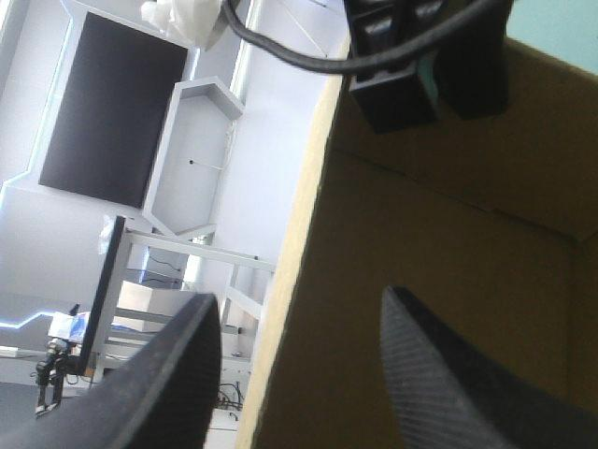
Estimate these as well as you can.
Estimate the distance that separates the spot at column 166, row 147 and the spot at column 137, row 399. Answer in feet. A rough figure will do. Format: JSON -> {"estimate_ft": 16}
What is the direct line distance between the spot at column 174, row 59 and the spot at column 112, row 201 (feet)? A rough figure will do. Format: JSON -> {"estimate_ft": 5}
